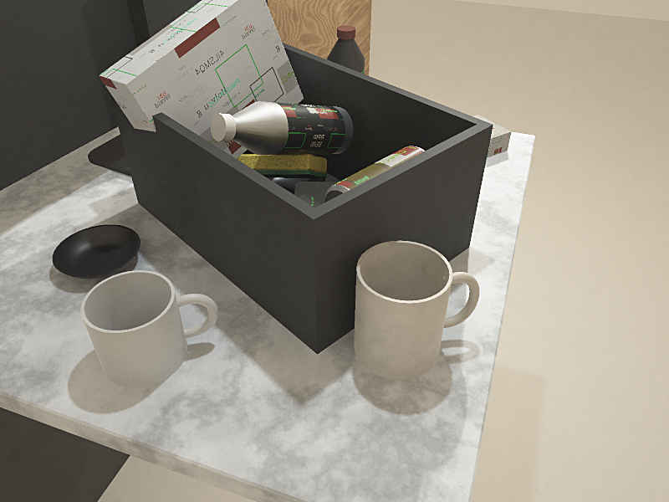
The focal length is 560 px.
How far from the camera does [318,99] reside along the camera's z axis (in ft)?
2.592

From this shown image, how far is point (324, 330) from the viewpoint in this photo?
1.846 ft

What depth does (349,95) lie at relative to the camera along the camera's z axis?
73.8cm

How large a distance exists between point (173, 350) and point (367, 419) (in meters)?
0.198

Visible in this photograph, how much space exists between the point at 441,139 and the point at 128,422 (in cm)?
44.9

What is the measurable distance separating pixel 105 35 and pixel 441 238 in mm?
518

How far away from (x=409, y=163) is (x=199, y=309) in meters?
0.282

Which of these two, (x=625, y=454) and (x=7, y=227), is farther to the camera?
(x=625, y=454)

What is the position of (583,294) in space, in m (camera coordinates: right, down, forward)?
(0.850, 0.150, 1.912)

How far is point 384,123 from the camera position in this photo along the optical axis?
2.340ft

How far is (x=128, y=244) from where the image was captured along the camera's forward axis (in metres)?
0.702

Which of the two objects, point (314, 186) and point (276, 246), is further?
point (314, 186)

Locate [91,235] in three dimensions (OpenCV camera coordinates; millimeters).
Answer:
(-308, -20, 709)

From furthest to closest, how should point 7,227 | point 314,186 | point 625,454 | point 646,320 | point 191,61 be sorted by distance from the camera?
1. point 646,320
2. point 625,454
3. point 7,227
4. point 314,186
5. point 191,61

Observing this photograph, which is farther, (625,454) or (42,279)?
(625,454)

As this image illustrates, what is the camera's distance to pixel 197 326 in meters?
0.571

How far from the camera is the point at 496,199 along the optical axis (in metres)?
0.800

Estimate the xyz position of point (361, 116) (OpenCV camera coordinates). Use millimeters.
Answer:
(36, -177, 739)

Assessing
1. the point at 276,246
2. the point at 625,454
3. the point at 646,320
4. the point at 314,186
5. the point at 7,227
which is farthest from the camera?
the point at 646,320

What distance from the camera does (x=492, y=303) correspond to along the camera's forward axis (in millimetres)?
634

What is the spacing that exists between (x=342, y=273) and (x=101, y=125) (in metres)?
0.461

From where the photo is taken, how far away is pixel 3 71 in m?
0.638

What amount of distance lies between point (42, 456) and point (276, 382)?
83.5 cm
